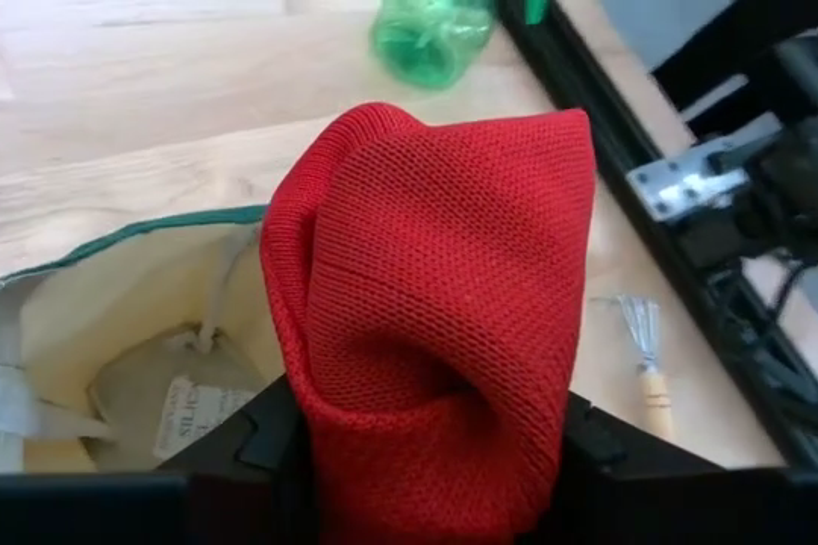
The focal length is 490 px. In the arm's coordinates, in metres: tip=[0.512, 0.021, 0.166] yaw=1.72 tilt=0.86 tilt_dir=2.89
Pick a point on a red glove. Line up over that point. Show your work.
Red glove: at (435, 288)
Going straight down, the gripper lands at: (393, 362)
Gap right in the picture ~ -0.018 m, after correcting for the viewing angle (in raw pixels, the point is right of the landing spot)
Gap up in the picture ~ -0.002 m
Picture right, in the arm's axes = (cos(yaw), sin(yaw)) = (cos(1.72), sin(1.72)) = (-0.149, 0.989)
Picture up, in the arm's axes = (-sin(yaw), cos(yaw)) = (-0.989, -0.149)
Move = gap right * picture right + gap up * picture up = -0.018 * (-0.149, 0.989) + (-0.002) * (-0.989, -0.149) = (0.005, -0.018) m
New position = tip + move = (0.512, 0.021) + (0.005, -0.018) = (0.517, 0.003) m
Length of the move = sqrt(0.005**2 + (-0.018)**2) = 0.019 m
Lined up already (within 0.02 m)? 0.019 < 0.02, so yes
